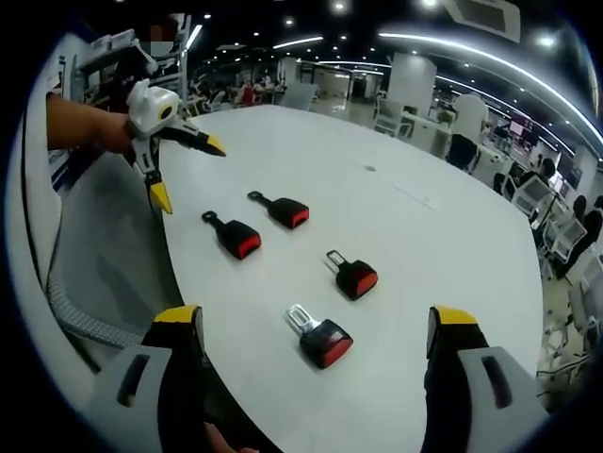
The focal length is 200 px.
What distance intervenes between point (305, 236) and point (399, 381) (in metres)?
0.299

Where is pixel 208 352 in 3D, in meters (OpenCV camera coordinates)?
(-0.121, 0.158, 0.192)

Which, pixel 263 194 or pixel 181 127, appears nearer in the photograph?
pixel 181 127

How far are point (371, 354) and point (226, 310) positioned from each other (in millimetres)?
205

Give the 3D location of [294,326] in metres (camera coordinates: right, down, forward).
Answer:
(-0.015, 0.132, 0.241)

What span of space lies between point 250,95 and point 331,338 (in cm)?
501.7

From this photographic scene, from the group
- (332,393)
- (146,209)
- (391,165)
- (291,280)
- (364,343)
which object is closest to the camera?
(332,393)

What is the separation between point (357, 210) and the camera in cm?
47.2

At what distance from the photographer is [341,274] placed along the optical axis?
291mm

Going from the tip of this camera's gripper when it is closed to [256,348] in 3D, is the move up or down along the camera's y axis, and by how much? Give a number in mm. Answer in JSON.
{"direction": "down", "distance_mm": 90}

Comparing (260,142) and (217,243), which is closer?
(217,243)

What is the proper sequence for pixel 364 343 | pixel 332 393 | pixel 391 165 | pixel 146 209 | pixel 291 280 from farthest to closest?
1. pixel 391 165
2. pixel 146 209
3. pixel 291 280
4. pixel 364 343
5. pixel 332 393

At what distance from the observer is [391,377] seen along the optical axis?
183 millimetres

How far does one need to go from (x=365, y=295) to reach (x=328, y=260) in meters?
0.088

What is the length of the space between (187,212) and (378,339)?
44.8 cm

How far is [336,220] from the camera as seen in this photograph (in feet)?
1.426

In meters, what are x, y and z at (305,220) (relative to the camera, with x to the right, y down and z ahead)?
(0.001, -0.013, 0.414)

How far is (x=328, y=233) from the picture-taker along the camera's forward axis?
0.396 m

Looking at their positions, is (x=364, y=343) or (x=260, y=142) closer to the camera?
(x=364, y=343)

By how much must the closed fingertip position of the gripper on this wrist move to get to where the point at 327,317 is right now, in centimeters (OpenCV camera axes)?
(2.6, 6.4, 12.9)

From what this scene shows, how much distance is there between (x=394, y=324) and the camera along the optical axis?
0.247 metres

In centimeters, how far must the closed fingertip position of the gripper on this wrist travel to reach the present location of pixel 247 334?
14.7

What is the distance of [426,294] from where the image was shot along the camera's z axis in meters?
0.289

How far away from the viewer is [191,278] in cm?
27.5

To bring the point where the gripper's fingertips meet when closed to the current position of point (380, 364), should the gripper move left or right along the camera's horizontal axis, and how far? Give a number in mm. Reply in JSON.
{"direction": "right", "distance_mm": 93}

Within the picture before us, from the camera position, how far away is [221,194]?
0.467 metres

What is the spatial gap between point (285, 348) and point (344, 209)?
343 millimetres
